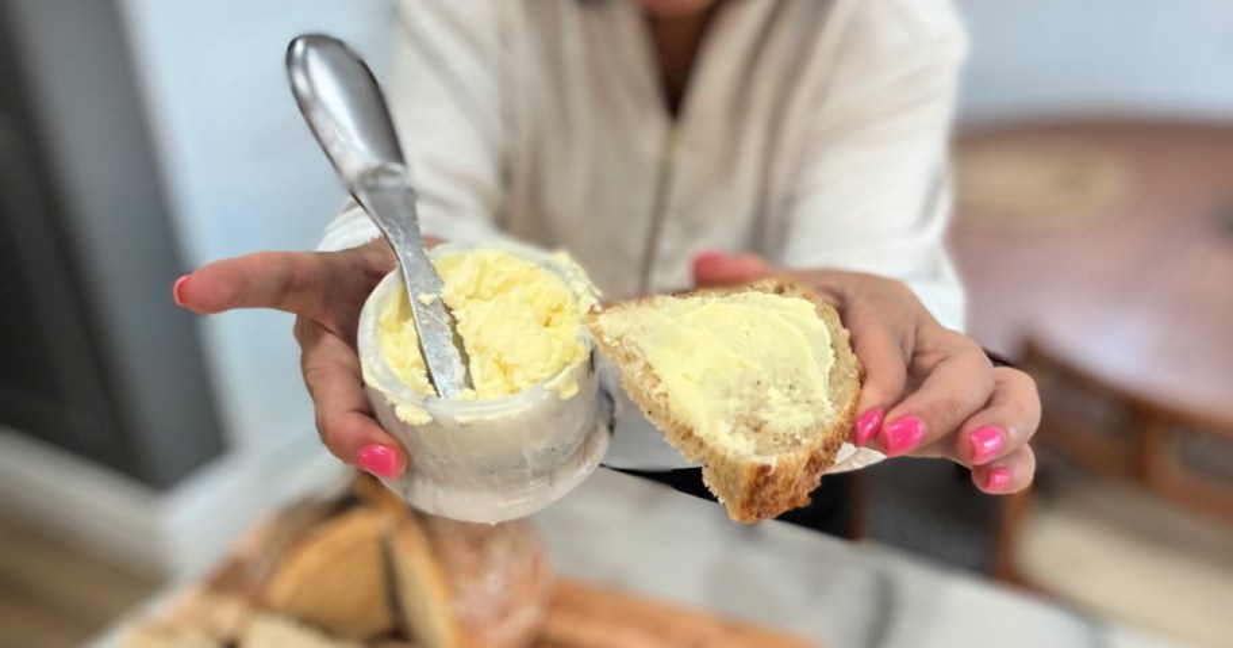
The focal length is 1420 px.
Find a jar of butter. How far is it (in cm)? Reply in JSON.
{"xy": [507, 391], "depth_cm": 45.8}
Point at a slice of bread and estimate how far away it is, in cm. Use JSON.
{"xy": [751, 422], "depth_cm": 46.2}
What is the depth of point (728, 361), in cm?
46.6
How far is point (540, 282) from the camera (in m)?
0.497
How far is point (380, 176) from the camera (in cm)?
44.8
